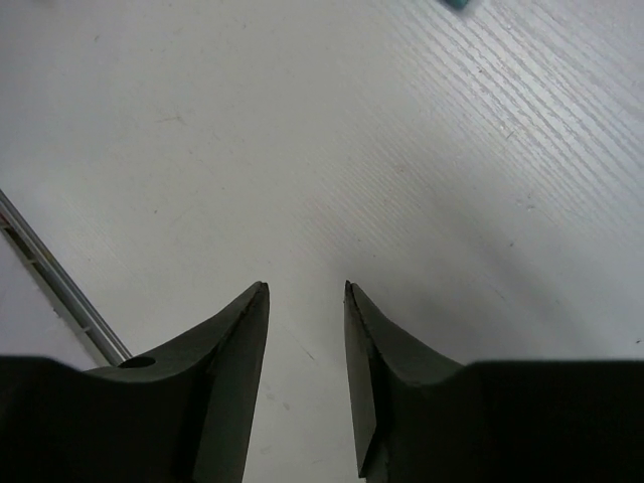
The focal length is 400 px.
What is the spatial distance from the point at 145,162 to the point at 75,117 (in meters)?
0.086

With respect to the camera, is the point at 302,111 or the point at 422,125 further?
the point at 302,111

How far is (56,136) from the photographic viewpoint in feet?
1.158

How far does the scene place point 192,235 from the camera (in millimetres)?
314

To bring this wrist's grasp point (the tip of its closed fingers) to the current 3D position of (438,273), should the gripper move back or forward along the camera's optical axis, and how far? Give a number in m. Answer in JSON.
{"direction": "forward", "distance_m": 0.095}

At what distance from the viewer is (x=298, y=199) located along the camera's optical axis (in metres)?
0.271

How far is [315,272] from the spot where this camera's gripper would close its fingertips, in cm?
12.8

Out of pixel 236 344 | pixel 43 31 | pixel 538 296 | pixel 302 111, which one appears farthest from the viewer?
pixel 43 31

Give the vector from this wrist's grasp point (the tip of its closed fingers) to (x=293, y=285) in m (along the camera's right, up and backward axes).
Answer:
(-0.015, -0.011, -0.138)

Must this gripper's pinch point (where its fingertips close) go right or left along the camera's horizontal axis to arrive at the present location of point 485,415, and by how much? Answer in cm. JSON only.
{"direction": "right", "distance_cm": 2.0}

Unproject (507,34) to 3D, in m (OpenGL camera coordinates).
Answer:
(0.097, 0.112, -0.204)

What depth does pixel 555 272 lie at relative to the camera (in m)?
0.218

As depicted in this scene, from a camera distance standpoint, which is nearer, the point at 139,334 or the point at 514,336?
the point at 514,336

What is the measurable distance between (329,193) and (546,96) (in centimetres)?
13.4

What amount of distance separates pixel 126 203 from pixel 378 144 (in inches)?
8.86

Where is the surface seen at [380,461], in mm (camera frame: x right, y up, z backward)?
(11, -38, -70)

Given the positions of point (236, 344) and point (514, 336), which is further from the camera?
point (514, 336)

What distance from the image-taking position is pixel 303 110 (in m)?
0.257

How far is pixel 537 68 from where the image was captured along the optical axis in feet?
0.664

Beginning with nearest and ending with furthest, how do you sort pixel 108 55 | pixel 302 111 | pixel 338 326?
pixel 302 111 → pixel 338 326 → pixel 108 55

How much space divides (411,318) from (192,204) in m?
0.185

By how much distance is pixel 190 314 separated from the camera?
333mm

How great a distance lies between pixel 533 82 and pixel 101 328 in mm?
412

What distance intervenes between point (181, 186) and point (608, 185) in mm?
280

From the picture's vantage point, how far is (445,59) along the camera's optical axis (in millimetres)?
218

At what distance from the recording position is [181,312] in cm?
33.7

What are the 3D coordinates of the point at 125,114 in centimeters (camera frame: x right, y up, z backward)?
(-16.0, 10.8, -31.6)
